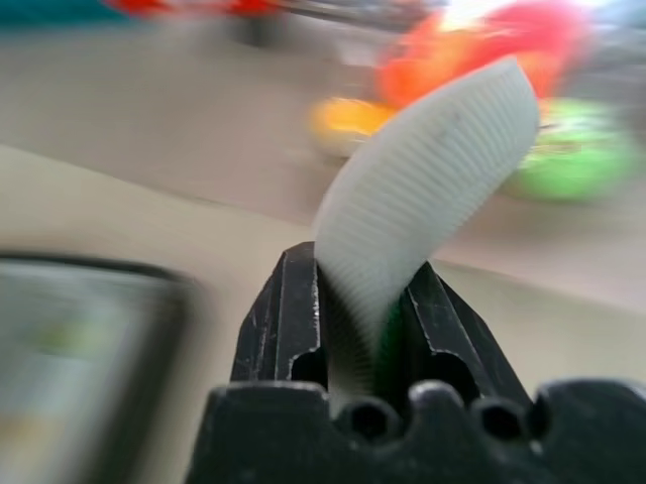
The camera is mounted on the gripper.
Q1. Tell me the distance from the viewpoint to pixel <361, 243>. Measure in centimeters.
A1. Pixel <361, 243> sits about 6.7cm away.

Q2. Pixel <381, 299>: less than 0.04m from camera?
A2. No.

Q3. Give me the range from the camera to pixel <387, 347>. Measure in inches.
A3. It's 2.7in away.

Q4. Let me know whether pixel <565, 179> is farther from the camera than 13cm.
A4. Yes.

